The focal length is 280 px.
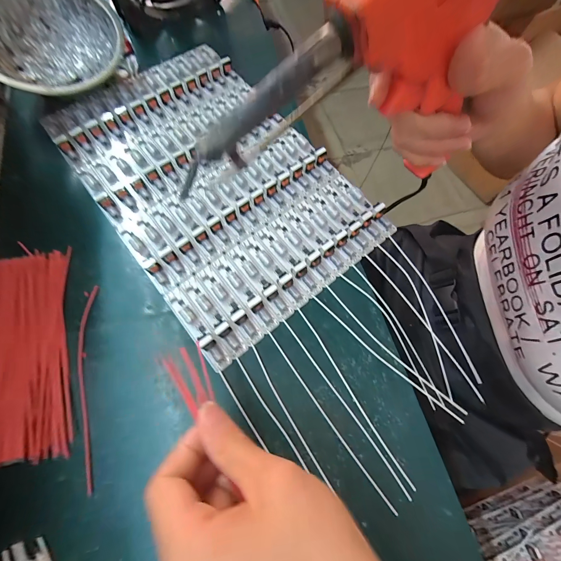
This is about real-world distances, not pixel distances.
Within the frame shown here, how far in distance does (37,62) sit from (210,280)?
0.971 ft

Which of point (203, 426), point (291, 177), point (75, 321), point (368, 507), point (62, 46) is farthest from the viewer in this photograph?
point (62, 46)

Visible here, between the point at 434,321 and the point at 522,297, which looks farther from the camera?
the point at 434,321

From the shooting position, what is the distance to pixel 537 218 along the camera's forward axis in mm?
212

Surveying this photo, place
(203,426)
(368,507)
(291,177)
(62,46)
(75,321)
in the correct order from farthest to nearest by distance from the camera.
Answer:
(62,46), (291,177), (75,321), (368,507), (203,426)

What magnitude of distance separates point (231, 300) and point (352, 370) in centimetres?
10.7

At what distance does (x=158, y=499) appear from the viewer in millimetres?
116

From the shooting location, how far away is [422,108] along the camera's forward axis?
17.3cm

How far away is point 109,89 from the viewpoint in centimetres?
29.4

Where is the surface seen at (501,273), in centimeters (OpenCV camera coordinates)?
(19.3, -0.6, 24.3)

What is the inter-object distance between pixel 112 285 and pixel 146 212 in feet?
0.228

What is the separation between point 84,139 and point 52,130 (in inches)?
1.46

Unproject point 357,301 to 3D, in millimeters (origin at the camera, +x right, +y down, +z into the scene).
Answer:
(62, 17, 224)

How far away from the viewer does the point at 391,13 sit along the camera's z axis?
0.373 ft

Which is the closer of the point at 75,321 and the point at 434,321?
the point at 75,321

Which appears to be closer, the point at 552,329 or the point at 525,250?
the point at 552,329

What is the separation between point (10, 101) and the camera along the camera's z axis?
0.280 meters

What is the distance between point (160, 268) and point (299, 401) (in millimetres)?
148

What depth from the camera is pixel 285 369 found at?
0.675 ft

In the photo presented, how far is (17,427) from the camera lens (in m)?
0.180

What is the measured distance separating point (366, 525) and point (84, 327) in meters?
0.239

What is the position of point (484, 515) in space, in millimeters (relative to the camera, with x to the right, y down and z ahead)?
(307, 352, 416)

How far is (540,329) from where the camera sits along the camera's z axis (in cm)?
20.6
